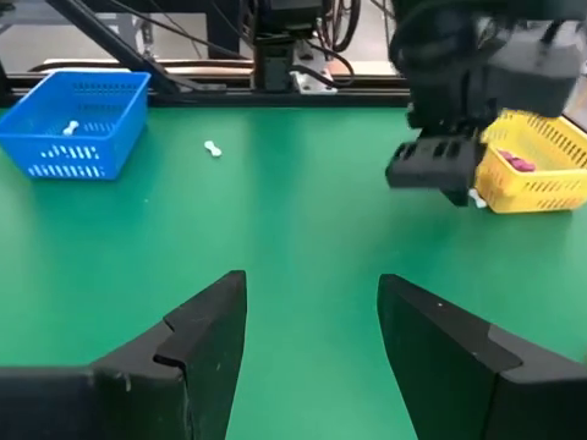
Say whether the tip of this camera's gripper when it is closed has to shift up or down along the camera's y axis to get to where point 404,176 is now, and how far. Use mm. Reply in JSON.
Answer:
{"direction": "up", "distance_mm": 51}

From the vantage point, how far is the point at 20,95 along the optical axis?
1.608 feet

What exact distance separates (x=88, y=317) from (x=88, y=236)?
8.7 cm

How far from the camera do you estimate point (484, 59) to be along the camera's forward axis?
275mm

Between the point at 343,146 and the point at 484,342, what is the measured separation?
42.0cm

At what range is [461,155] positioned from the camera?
28.0 centimetres

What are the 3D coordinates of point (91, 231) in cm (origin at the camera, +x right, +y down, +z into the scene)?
(-17.6, 1.0, 33.7)

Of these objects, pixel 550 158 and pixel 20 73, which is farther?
pixel 20 73

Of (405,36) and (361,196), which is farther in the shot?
(361,196)

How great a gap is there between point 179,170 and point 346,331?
24.6 cm

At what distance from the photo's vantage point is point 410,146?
0.314m

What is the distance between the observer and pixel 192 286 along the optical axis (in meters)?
0.299

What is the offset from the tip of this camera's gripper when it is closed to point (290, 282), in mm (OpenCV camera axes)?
(-9, 30, 199)

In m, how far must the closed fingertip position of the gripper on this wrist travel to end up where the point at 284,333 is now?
0.175

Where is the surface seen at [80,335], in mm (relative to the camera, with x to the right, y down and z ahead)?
(-144, 78, 259)

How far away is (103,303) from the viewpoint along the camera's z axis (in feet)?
0.918

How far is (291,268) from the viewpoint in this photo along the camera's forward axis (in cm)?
32.1

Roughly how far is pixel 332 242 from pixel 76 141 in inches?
9.69

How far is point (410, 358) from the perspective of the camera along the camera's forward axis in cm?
8.6

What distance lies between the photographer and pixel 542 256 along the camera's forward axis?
0.351 metres

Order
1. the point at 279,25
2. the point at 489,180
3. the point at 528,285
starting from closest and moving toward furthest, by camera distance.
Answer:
1. the point at 528,285
2. the point at 489,180
3. the point at 279,25

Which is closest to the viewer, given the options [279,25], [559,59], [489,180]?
[559,59]

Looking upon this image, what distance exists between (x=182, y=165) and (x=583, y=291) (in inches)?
15.04

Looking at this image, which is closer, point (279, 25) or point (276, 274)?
point (276, 274)

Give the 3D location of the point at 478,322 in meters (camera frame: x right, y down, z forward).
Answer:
(0.035, 0.020, 0.077)

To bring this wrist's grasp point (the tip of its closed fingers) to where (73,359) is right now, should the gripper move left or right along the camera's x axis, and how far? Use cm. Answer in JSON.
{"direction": "left", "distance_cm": 14.6}

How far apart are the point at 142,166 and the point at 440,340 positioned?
399 mm
